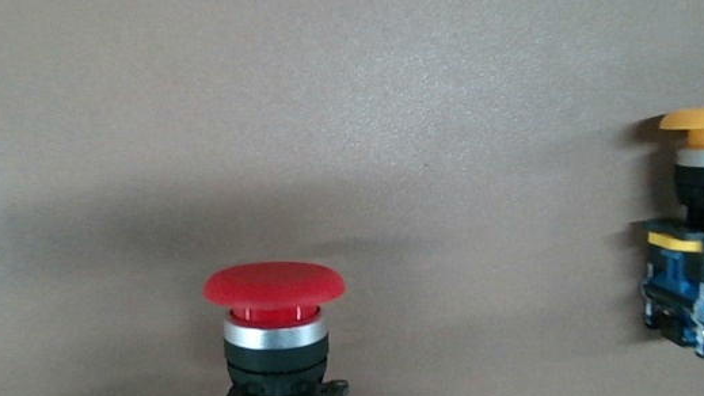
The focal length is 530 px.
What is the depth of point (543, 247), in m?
0.185
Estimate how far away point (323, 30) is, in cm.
17.4
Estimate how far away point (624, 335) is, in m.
0.190
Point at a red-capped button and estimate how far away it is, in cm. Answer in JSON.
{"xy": [270, 293], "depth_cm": 13.6}
